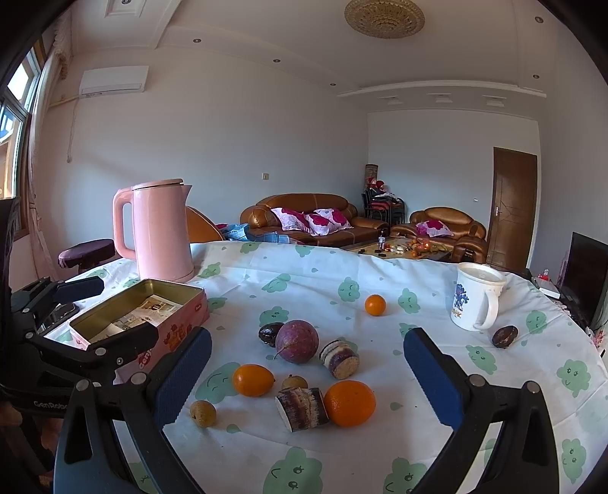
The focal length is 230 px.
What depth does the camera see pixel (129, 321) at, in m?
~0.30 meters.
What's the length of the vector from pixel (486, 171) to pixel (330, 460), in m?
~4.49 meters.
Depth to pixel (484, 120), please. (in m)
~2.64 meters.
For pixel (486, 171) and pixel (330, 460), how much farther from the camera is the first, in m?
~2.78 meters.
